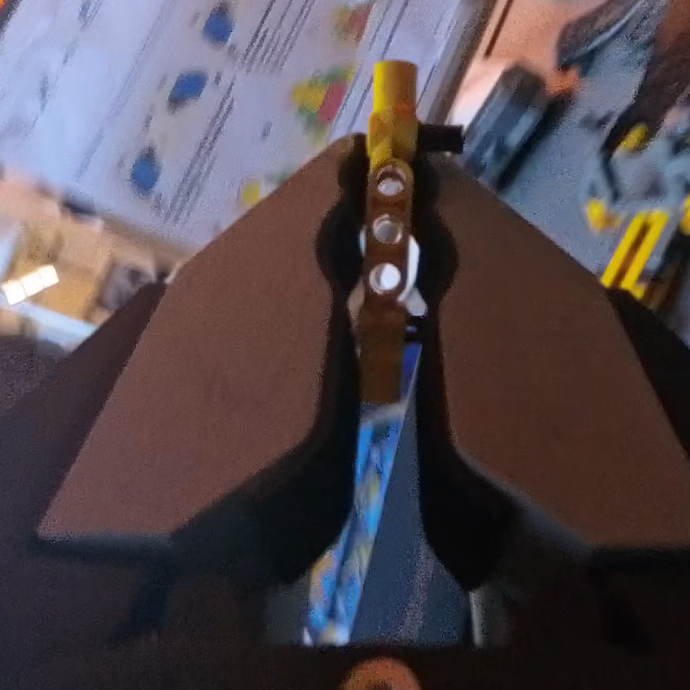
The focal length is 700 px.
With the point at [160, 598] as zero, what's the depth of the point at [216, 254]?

About 34 mm further away.

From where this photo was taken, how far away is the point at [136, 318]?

It's roughly 93 mm from the lens.

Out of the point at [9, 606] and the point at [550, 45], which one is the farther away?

The farther one is the point at [550, 45].

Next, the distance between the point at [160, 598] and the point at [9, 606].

The distance is about 12 mm.

